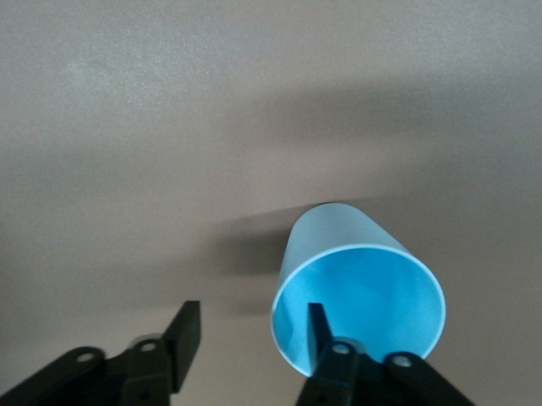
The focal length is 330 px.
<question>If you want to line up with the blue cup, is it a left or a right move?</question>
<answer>That's right.</answer>
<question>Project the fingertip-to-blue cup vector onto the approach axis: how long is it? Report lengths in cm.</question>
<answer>Approx. 2.8 centimeters.</answer>
